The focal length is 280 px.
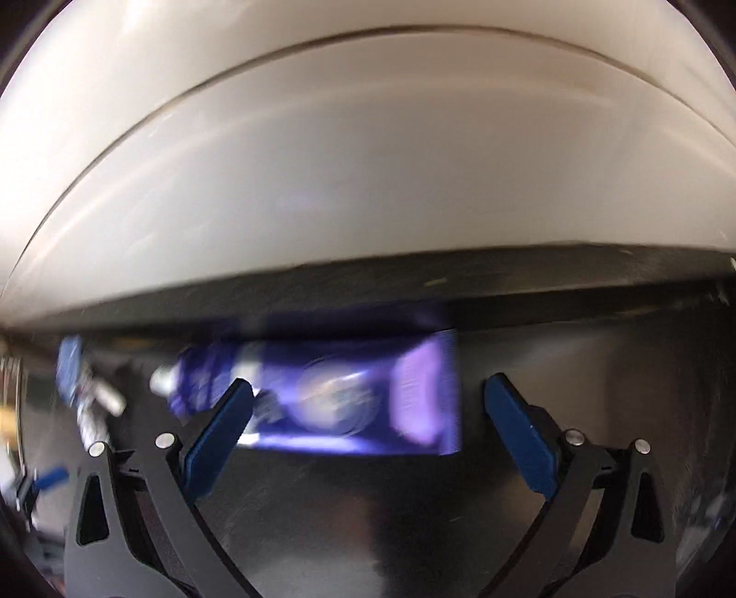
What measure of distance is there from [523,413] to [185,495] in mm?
102

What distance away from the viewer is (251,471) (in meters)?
0.112

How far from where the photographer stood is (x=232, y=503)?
0.107 meters

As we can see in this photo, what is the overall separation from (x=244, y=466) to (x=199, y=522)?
79 mm

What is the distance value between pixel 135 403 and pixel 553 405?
24.0 cm

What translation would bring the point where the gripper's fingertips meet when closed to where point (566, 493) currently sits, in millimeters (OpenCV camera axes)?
(47, 10, -83)

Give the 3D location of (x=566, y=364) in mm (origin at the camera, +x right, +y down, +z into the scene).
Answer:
(85, 26, 102)

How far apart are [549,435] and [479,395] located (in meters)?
0.041

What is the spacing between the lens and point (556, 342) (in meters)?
0.106

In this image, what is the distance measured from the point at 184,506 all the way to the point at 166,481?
0.034ft

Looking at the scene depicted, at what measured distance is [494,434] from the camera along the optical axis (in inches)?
3.98

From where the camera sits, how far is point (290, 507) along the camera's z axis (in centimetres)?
10.4

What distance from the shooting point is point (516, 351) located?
109 millimetres

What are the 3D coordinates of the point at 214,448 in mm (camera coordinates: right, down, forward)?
(-51, 47, 74)

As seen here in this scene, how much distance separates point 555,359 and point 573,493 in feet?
0.229

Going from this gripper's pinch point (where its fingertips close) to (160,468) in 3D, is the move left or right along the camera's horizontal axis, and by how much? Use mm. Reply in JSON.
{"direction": "left", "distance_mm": 59}

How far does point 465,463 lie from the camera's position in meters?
0.099

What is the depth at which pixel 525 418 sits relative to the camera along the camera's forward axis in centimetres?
7.7

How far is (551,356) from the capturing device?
105 millimetres

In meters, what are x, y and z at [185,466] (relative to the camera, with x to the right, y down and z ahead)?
(-0.052, 0.045, 0.058)
